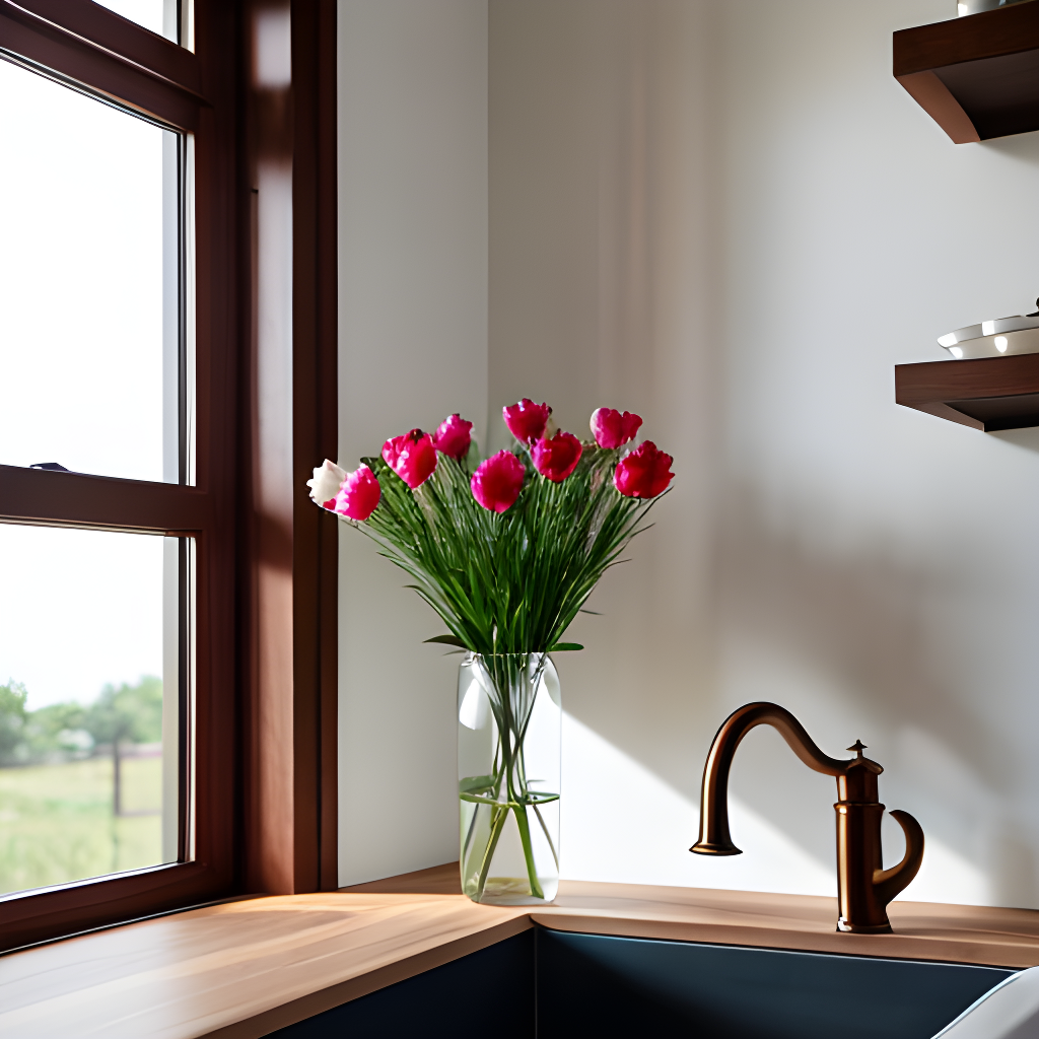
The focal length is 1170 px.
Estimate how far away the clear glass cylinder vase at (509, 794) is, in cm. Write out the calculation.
Opposite edges: (509, 655), (509, 904)
Real span ≈ 27.4 cm
Apparent span = 904 − 655 = 249 px
Depth = focal length × real span ÷ apparent span = 1170 × 27.4 ÷ 249 = 128.7 cm
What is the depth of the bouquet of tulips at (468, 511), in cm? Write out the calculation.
Opposite edges: (309, 484), (670, 484)
Real span ≈ 38.8 cm
Apparent span = 670 − 309 = 361 px
Depth = focal length × real span ÷ apparent span = 1170 × 38.8 ÷ 361 = 125.8 cm
